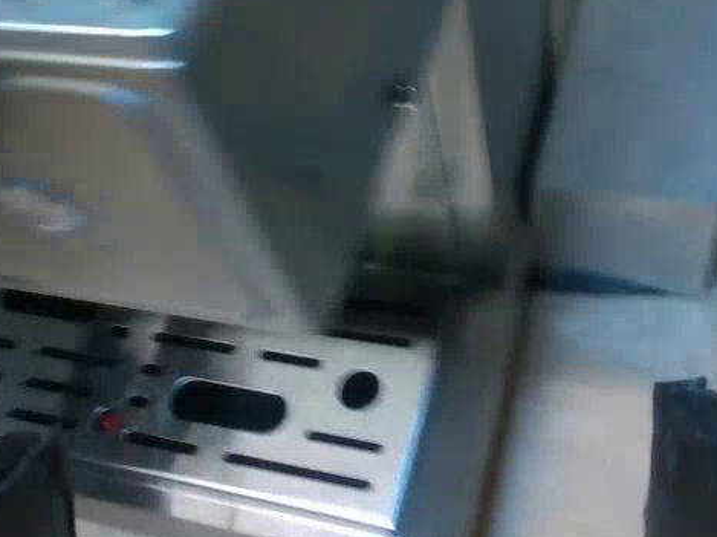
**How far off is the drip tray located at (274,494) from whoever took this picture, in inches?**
I'd say 15.0 in.

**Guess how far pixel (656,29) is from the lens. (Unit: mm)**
I'd say 445 mm.

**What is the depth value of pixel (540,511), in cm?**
About 41.2 cm from the camera.

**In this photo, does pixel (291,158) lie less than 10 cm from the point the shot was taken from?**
no

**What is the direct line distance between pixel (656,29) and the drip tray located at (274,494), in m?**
0.276 m or so.

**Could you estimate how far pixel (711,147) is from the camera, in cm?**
About 40.4 cm.

